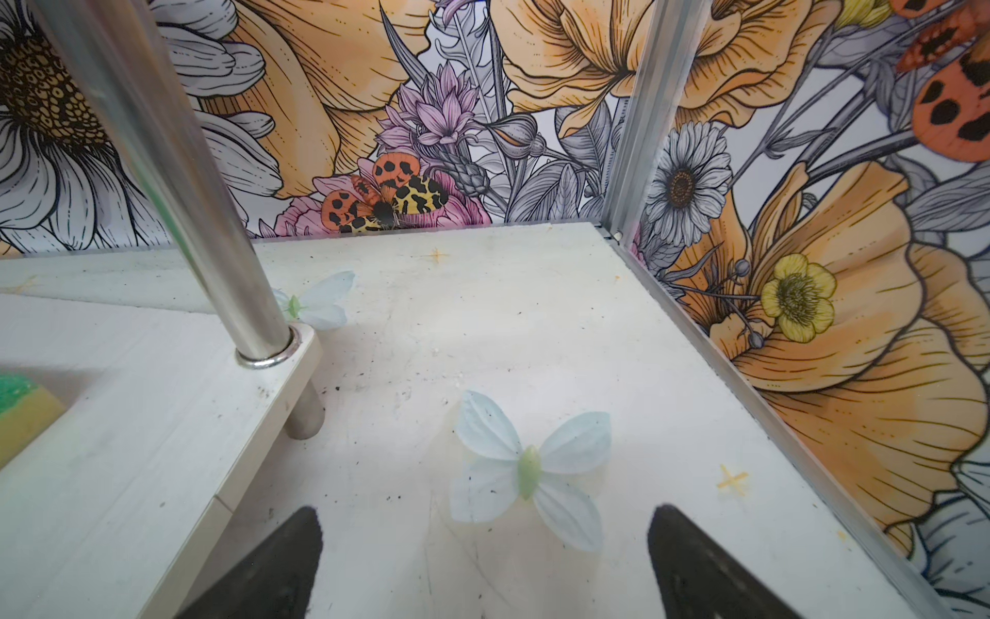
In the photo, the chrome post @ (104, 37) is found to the left of the gripper.
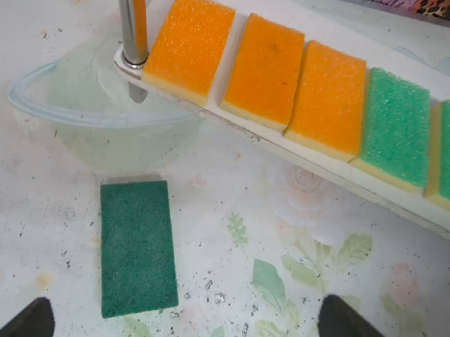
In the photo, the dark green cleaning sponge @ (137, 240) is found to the left of the gripper.
